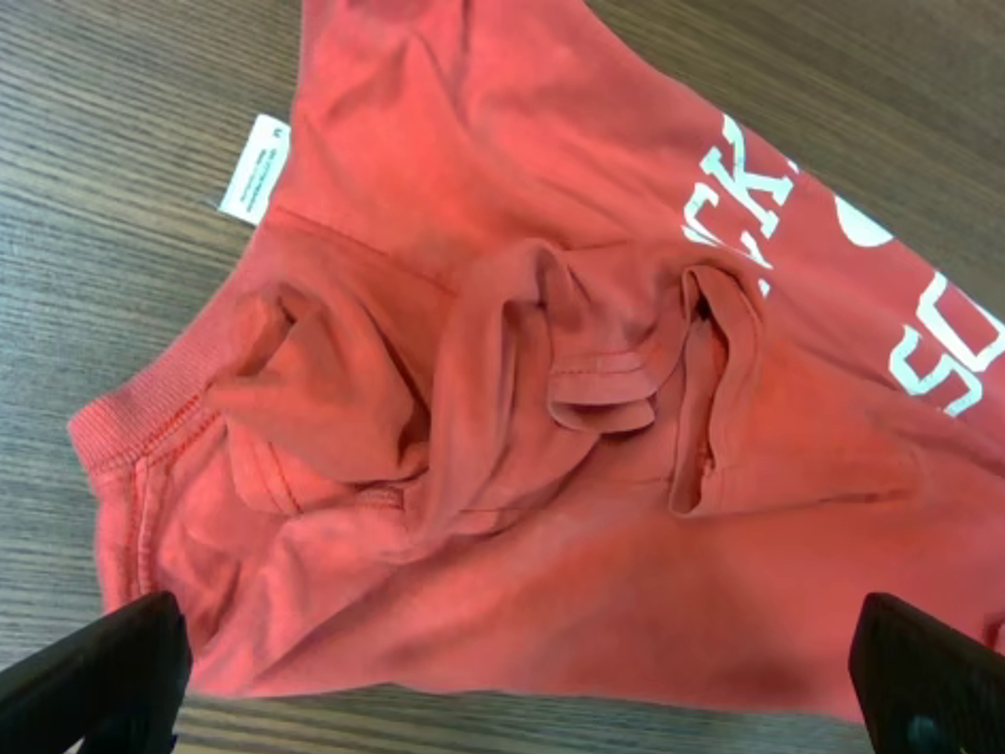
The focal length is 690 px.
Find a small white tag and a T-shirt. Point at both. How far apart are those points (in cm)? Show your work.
Small white tag: pixel (243, 204), depth ≈ 20.6 cm
T-shirt: pixel (578, 410), depth ≈ 21.7 cm
Gap in the image plane ≈ 11.9 cm
Depth gap = 21.7 - 20.6 = 1.1 cm
Distance = √(gap in the image plane² + depth gap²) = √(11.9² + 1.1²) = 12.0 cm
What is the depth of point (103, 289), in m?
0.19
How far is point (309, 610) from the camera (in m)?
0.19
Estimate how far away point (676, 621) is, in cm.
23.6
